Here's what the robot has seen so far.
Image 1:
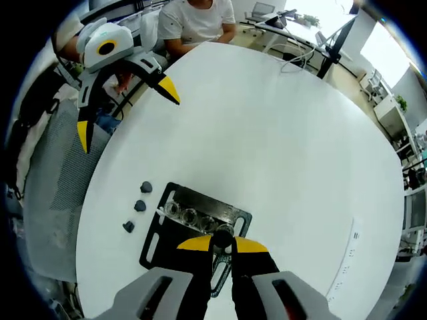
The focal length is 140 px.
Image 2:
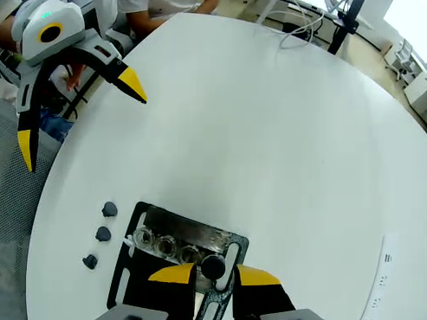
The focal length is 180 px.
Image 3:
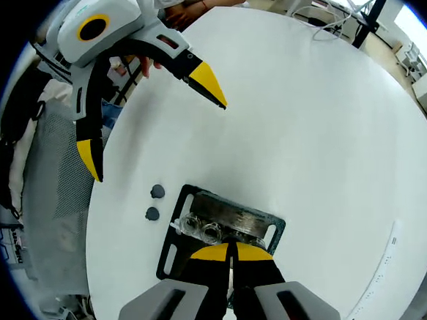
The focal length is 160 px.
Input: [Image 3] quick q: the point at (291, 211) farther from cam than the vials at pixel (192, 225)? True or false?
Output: True
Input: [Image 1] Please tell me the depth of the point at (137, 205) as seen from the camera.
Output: 186 mm
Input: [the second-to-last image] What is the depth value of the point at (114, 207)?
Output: 194 mm
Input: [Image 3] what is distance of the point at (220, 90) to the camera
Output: 136 mm
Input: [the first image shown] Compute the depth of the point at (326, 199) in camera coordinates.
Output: 210 mm
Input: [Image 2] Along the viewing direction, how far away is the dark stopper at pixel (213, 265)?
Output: 120 mm
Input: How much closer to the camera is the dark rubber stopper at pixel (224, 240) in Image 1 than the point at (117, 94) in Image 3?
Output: 1027 mm
